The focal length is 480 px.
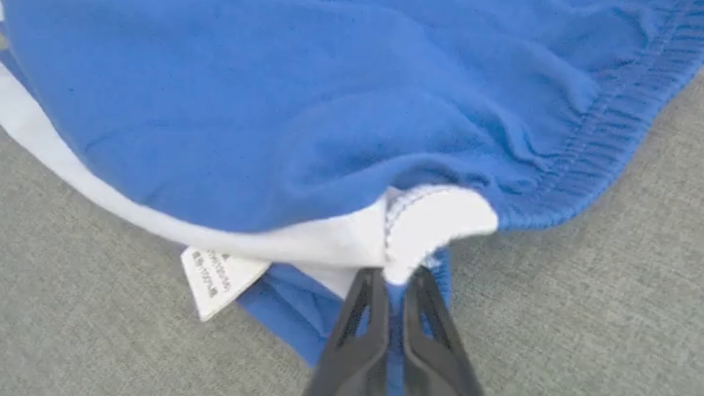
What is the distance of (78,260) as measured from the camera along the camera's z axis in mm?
183

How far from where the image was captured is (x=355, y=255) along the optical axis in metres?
0.105

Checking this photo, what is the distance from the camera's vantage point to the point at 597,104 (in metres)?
0.132

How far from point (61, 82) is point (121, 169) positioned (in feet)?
0.131

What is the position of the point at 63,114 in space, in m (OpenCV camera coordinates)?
(-0.092, -0.027, 0.159)

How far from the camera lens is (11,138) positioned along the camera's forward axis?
23.1 cm

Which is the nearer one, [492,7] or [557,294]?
[557,294]

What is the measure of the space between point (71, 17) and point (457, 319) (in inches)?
6.11

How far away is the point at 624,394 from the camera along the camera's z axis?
0.108m

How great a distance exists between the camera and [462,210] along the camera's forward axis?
0.349 feet

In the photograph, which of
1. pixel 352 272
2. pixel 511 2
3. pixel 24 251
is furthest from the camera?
pixel 24 251

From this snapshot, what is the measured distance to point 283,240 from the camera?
0.118 m

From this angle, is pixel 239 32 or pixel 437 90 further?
pixel 239 32

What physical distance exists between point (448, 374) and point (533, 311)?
6.1 centimetres

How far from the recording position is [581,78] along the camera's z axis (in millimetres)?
132

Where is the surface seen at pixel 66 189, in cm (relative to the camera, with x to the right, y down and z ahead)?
(-11.6, -0.3, 20.1)

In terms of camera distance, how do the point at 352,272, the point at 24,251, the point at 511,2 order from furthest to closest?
the point at 24,251 → the point at 511,2 → the point at 352,272

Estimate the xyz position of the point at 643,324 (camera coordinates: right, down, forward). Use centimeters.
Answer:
(7.2, 3.1, 11.3)

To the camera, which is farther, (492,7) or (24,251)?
(24,251)

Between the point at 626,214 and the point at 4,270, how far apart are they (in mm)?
226

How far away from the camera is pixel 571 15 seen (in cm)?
14.0

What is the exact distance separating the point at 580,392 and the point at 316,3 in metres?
0.133

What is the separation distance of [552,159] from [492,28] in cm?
4.5
